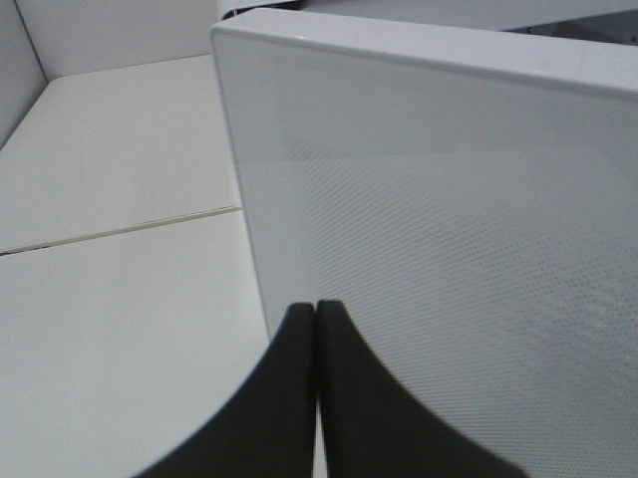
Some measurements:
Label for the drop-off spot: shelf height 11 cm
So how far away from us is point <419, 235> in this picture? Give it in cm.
~16.6 cm.

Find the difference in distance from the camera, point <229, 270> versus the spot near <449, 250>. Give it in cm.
~30.0 cm.

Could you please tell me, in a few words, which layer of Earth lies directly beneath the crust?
The mantle

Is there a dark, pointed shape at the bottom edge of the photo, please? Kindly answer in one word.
Yes

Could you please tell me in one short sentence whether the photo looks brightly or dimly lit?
The photo looks brightly lit.

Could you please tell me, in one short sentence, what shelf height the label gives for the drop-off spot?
The label gives a shelf height of 11 cm.

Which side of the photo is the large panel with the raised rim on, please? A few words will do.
On the right side

